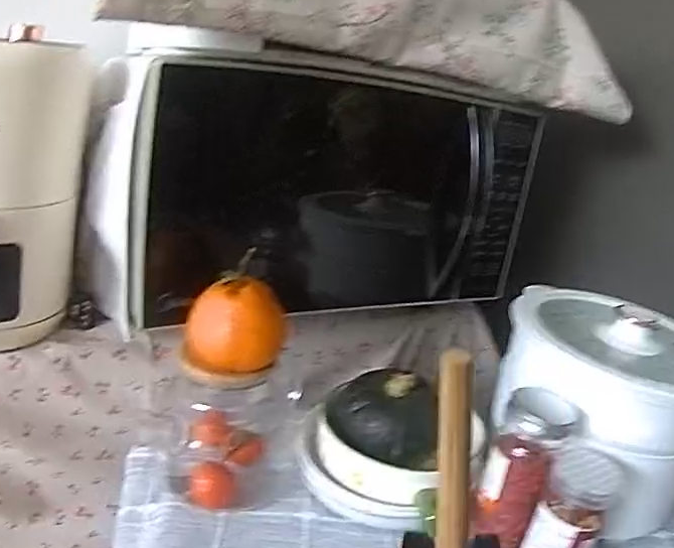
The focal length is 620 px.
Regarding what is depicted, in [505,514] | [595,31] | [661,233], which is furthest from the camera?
[595,31]

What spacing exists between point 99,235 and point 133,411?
18.3cm

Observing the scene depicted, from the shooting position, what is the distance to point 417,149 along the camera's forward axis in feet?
2.078

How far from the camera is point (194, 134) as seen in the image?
0.516m

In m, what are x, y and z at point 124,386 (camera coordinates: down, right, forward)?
(0.105, -0.221, 0.604)

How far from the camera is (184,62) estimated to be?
0.487 m

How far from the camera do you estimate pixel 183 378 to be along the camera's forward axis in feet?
1.659

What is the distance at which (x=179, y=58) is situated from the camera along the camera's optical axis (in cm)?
48.6

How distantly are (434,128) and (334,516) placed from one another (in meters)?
0.395

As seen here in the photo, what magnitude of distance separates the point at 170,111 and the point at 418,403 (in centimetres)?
32.9

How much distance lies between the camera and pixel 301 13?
1.615 ft

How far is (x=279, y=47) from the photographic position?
0.531 m

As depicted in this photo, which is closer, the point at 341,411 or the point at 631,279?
the point at 341,411

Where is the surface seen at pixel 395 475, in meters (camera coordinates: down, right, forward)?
(0.160, 0.045, 0.473)

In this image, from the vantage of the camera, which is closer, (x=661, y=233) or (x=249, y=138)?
(x=249, y=138)

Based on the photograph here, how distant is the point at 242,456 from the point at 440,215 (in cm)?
33.2

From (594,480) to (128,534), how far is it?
15.30 inches

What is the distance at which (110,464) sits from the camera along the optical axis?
61.1 cm

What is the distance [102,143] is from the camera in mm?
585

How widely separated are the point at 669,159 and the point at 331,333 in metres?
0.495

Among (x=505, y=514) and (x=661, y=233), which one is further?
(x=661, y=233)

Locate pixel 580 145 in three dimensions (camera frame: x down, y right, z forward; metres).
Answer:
(-0.202, 0.351, 0.859)

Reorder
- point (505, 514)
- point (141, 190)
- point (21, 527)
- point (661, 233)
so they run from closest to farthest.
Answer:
point (505, 514), point (141, 190), point (21, 527), point (661, 233)
